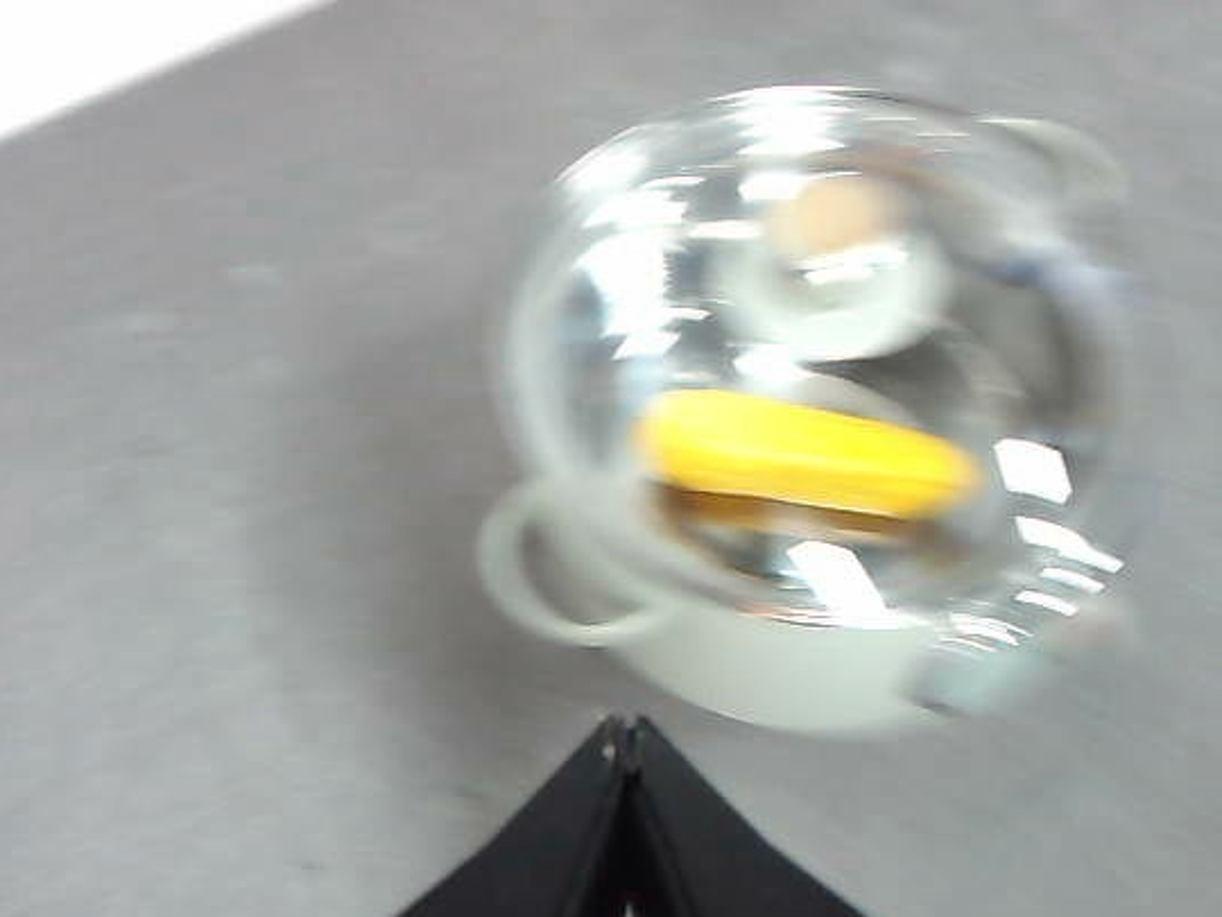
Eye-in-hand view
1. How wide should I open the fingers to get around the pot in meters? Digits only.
0.221
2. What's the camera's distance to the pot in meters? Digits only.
0.363
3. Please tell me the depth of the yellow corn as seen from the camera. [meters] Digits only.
0.418
